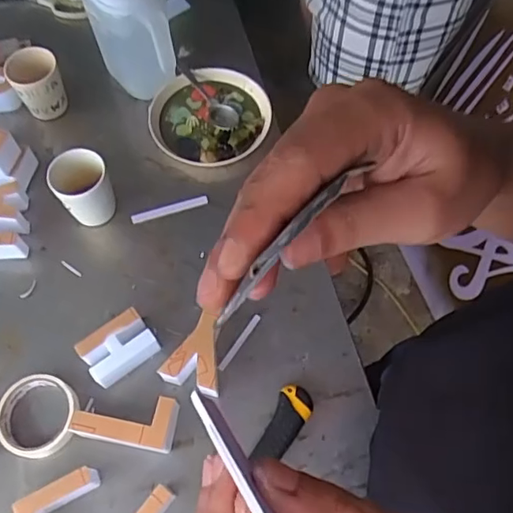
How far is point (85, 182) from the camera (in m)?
0.674
